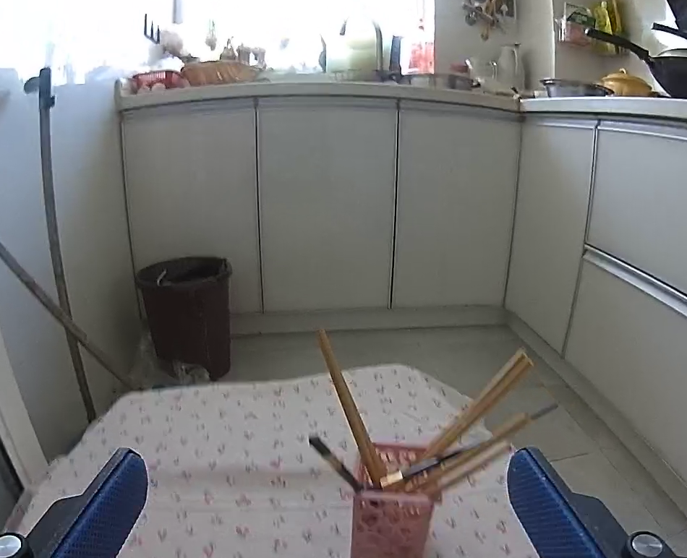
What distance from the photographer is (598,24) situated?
4.258ft

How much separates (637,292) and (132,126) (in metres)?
1.354

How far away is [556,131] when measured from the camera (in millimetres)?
1092

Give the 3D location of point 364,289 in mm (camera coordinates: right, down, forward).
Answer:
(64, 32, 1393)

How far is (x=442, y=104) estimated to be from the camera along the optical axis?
123.2cm

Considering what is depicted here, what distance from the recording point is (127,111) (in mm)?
1115

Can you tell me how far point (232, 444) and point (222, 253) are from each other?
33.54 inches

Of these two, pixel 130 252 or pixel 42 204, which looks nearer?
pixel 42 204

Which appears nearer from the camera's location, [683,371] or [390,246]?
[683,371]

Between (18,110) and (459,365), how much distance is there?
49.35 inches

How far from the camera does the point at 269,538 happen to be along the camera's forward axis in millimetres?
386

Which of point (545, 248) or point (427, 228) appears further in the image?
point (427, 228)

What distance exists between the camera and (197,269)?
4.047 ft

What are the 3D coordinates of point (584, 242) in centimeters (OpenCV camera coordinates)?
(60.5, -10.6, 100.8)

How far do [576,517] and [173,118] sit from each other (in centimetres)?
129.8

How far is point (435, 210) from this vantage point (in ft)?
4.382

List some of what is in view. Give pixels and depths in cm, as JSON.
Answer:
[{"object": "pink perforated plastic square holder", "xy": [392, 523], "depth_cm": 33.7}, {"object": "dark brown round bin", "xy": [187, 314], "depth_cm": 103.9}, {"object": "white cabinet fronts", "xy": [327, 205], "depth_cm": 128.9}]

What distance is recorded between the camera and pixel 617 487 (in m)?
0.741
